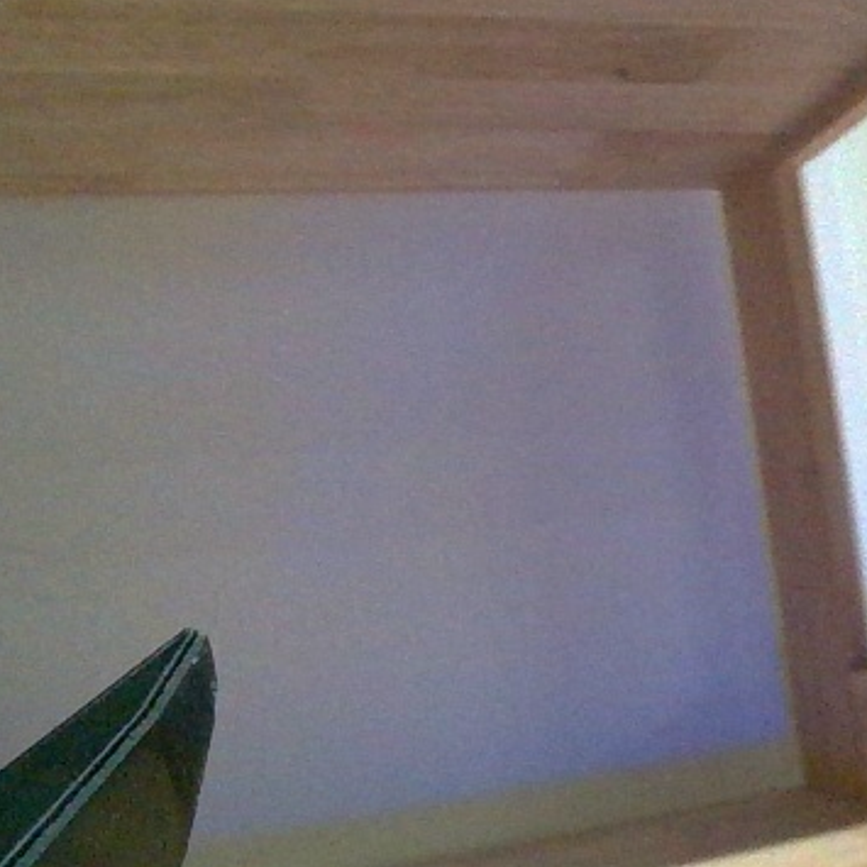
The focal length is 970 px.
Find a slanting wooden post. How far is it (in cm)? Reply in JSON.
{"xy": [809, 523], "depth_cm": 60.5}
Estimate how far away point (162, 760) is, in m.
0.088
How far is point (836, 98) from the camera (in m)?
0.514
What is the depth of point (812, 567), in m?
0.605
